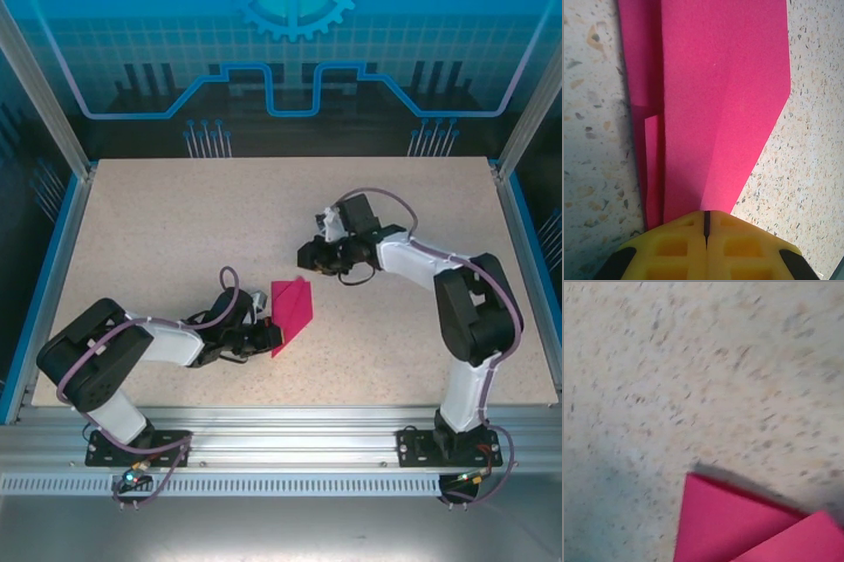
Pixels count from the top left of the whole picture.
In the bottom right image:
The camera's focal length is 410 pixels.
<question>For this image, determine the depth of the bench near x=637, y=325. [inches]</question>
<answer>Roughly 8.5 in.</answer>
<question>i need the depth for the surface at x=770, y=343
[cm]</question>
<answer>Roughly 16.8 cm.</answer>
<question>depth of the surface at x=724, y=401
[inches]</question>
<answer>Roughly 7.2 in.</answer>
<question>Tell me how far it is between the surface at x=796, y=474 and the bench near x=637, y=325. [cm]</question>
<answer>Roughly 11.5 cm.</answer>
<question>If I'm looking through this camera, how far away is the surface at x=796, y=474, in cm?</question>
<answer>Roughly 16.1 cm.</answer>
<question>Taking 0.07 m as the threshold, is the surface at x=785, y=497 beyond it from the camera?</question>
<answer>Yes.</answer>
